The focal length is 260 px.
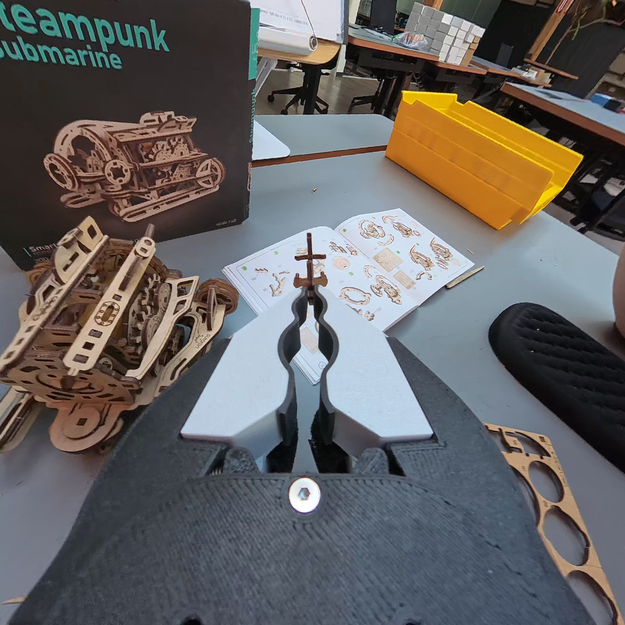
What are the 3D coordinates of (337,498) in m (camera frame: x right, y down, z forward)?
(0.005, 0.035, 0.050)

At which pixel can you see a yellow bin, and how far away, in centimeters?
(473, 159), 42.0 centimeters

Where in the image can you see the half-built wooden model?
[101,335]

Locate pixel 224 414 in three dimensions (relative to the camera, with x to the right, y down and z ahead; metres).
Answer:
(-0.023, 0.027, 0.069)

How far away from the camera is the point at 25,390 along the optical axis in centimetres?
13.0

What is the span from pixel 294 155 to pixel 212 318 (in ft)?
1.256

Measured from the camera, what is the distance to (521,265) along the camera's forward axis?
1.292ft

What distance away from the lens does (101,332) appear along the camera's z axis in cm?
11.4

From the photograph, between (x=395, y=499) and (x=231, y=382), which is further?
(x=231, y=382)

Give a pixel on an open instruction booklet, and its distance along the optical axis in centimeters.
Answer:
(382, 267), 30.7 centimeters

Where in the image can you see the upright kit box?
(125,118)

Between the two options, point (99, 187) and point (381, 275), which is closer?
point (99, 187)

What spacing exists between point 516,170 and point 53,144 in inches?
20.63

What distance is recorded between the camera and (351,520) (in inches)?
1.84

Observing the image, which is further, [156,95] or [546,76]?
[546,76]

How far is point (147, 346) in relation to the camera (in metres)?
0.135

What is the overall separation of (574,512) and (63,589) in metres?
0.281

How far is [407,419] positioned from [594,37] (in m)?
8.407

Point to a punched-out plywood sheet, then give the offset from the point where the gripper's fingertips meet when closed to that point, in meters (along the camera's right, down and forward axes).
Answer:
(554,517), offset (0.172, 0.159, 0.032)

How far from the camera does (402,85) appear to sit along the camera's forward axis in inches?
105.44

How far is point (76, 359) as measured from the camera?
4.08 inches

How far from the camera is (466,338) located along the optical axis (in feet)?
0.898
